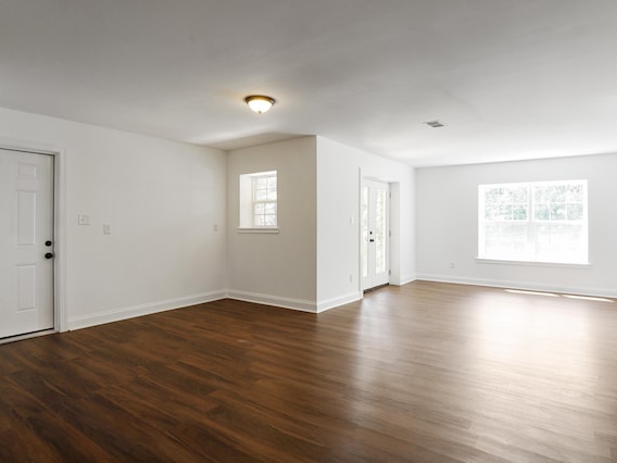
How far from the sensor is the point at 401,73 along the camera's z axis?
3093mm

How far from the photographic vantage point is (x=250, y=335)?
4185 mm

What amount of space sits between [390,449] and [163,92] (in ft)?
11.1

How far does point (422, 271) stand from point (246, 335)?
5236 mm

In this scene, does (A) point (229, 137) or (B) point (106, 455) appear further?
(A) point (229, 137)

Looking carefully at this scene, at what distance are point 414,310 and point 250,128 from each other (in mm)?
3367

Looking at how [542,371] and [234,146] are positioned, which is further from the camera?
[234,146]

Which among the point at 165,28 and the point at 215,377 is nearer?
the point at 165,28

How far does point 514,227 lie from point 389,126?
4.10 metres

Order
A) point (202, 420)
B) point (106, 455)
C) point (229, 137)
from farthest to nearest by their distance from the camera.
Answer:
point (229, 137), point (202, 420), point (106, 455)

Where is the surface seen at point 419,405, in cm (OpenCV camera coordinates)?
(75, 117, 254)

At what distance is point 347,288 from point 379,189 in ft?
7.98

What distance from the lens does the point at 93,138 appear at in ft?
15.4

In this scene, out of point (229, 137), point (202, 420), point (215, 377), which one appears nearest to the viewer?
point (202, 420)

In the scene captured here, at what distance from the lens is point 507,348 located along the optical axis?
12.3 ft

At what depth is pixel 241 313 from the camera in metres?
5.24

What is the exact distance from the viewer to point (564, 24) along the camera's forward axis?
7.63 ft

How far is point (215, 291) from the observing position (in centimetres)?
623

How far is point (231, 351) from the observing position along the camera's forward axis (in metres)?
3.66

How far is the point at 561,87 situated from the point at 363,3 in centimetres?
233

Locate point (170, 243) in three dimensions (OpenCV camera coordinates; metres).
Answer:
(-2.02, 0.18, 5.57)

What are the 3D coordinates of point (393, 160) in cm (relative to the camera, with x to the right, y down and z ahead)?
(165, -137, 733)

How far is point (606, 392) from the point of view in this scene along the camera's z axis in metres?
2.72
